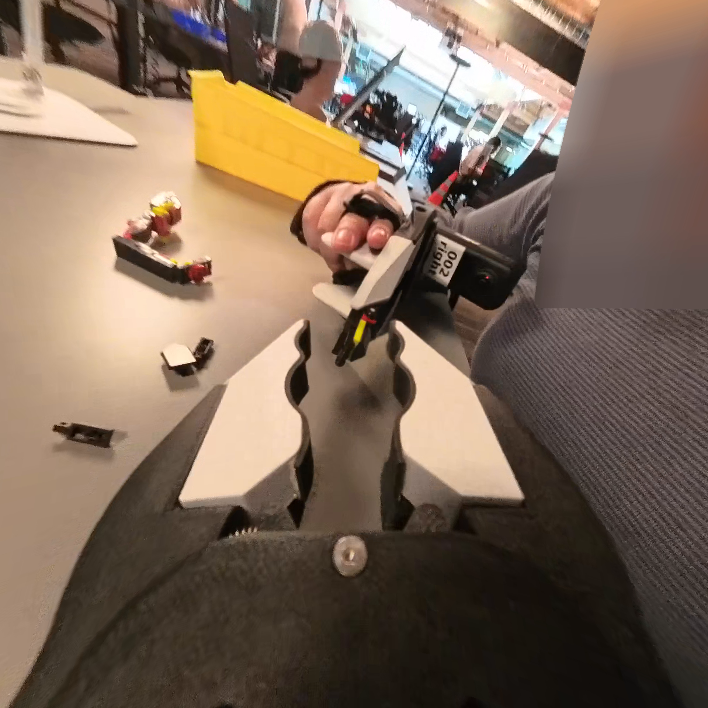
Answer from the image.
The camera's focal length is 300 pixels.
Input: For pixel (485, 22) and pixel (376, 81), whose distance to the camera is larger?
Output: pixel (485, 22)
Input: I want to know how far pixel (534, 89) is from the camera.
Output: approx. 467.3 cm
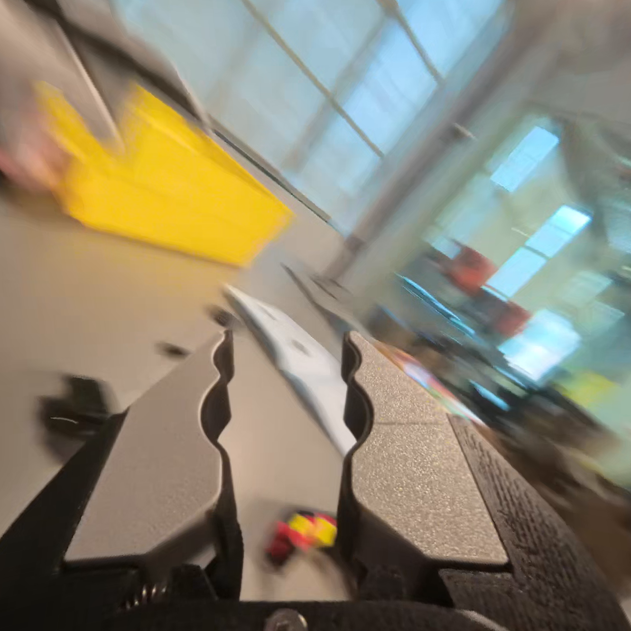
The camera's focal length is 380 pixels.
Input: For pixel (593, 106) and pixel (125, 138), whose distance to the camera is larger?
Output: pixel (593, 106)
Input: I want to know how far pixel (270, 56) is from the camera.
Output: approx. 281.5 cm
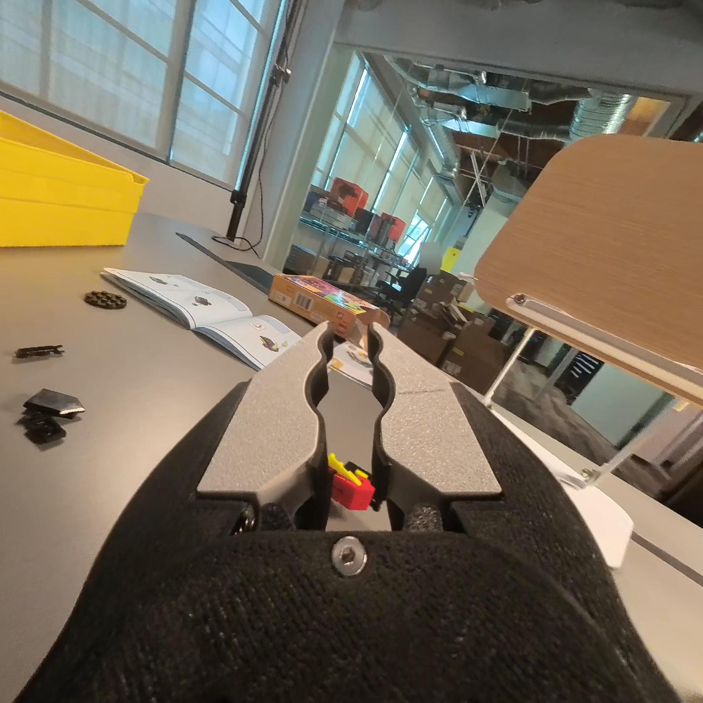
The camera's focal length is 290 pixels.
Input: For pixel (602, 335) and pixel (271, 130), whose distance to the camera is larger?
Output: pixel (271, 130)
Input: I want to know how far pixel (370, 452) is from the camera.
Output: approx. 25.3 cm
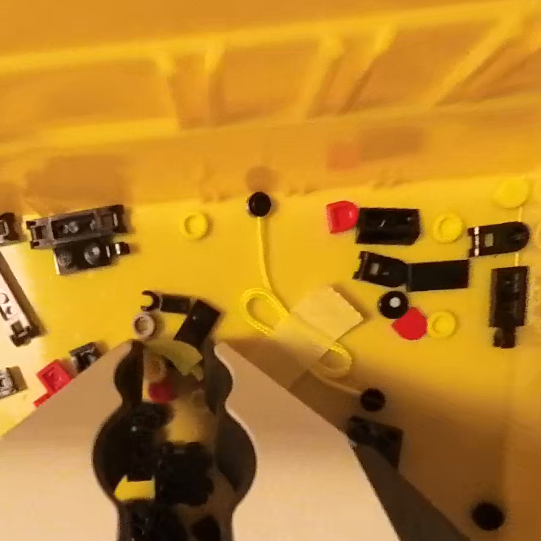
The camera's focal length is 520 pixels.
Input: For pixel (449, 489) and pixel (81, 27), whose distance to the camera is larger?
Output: pixel (449, 489)
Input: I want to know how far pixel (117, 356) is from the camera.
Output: approx. 11.7 cm
